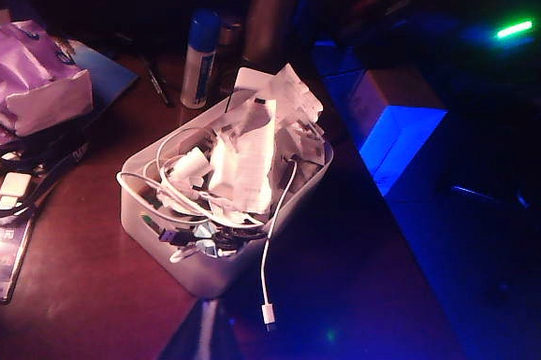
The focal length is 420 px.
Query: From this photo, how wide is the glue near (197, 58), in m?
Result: roughly 0.038 metres
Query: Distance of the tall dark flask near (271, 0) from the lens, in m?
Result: 0.641 metres from the camera.
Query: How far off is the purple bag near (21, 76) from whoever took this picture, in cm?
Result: About 47.7 centimetres.
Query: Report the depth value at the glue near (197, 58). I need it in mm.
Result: Depth: 556 millimetres.
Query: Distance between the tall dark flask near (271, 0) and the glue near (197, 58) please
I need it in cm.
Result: Approximately 16.8 centimetres.
